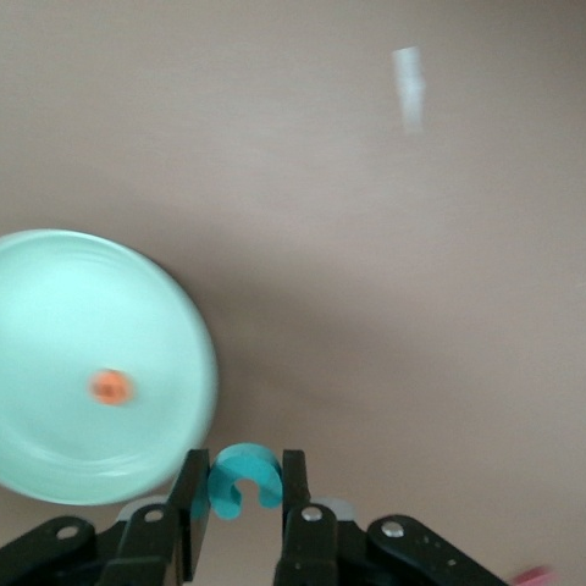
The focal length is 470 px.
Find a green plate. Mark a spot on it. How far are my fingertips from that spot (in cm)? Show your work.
Where the fingertips would meet: pixel (243, 477), depth ~ 16.4 cm
Green plate: pixel (43, 310), depth ~ 33.6 cm
Ahead = object depth - fingertip depth = 33.6 - 16.4 = 17.2 cm
Right of the fingertips ~ -15.4 cm
Down from the fingertips ~ -5.3 cm
Straight-line distance = sqrt(ahead**2 + right**2 + down**2) = sqrt(17.2**2 + (-15.4)**2 + (-5.3)**2) = 23.7 cm
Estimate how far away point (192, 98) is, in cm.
31.2
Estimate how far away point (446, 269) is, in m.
0.326
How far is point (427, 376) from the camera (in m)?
0.340
